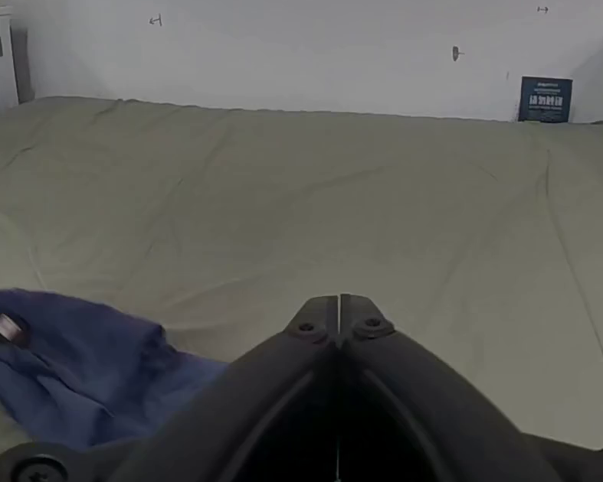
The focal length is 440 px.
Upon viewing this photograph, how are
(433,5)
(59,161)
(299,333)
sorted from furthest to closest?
(433,5) → (59,161) → (299,333)

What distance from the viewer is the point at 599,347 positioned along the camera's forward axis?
15.81 inches

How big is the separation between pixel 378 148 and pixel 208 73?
0.704m

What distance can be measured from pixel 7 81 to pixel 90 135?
702 millimetres

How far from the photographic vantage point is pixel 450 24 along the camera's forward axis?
3.645ft

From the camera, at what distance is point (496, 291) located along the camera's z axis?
0.501 meters

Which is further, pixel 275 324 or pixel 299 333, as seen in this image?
pixel 275 324

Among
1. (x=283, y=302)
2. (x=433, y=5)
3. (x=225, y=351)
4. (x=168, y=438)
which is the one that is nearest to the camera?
(x=168, y=438)

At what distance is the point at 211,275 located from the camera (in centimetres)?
54.8

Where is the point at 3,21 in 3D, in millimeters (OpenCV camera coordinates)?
(-1114, -702, 1203)

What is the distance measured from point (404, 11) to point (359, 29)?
0.146 m

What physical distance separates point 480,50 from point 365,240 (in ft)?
2.902

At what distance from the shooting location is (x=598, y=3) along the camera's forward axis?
976 mm

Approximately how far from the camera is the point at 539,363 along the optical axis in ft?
1.320

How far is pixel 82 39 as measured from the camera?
53.11 inches

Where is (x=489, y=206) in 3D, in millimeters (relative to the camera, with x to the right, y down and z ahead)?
(310, -45, 676)

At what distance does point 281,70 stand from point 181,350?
3.459 feet

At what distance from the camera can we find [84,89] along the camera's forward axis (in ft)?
4.752

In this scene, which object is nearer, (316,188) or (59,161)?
(316,188)

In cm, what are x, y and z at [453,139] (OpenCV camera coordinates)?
(36.3, -23.2, 97.5)

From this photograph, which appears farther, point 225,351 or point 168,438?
point 225,351

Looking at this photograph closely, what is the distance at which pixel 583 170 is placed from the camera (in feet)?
2.508

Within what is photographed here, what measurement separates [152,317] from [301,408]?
1.425 ft
